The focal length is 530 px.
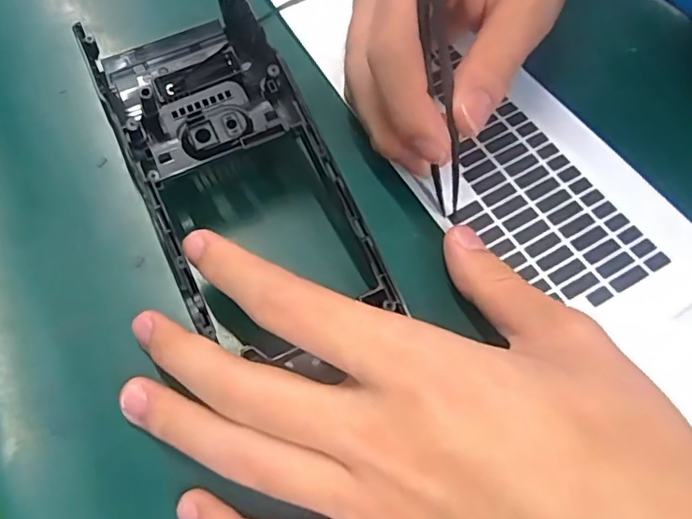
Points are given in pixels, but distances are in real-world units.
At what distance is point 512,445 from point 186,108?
0.159 metres

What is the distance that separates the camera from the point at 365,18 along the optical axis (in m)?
0.211

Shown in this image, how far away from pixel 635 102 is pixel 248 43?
0.184m

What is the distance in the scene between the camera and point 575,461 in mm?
150

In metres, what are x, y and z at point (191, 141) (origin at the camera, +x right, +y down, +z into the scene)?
(-0.060, -0.046, 0.195)

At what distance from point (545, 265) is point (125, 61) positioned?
0.679 ft

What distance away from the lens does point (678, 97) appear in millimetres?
277

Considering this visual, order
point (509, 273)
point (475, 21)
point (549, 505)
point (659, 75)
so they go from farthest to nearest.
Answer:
point (659, 75) → point (475, 21) → point (509, 273) → point (549, 505)

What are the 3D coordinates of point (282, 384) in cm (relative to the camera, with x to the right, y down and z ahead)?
(-2.1, 3.8, 16.9)

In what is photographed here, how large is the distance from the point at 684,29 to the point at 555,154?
0.107 metres

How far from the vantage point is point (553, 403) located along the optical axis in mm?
157

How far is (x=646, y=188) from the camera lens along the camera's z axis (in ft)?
0.845

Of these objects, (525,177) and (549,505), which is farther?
(525,177)

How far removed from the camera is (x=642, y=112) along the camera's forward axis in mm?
273

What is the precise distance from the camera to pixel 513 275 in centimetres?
20.1

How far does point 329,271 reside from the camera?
22.8 centimetres

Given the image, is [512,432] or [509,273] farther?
[509,273]

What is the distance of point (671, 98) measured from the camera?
27.6 centimetres

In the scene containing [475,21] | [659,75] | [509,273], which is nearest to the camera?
[509,273]

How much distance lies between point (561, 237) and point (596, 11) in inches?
5.03

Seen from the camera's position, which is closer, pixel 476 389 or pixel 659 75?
pixel 476 389

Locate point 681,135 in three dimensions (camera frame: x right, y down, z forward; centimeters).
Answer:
(14.8, -5.9, 27.1)

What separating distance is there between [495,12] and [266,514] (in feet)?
0.650
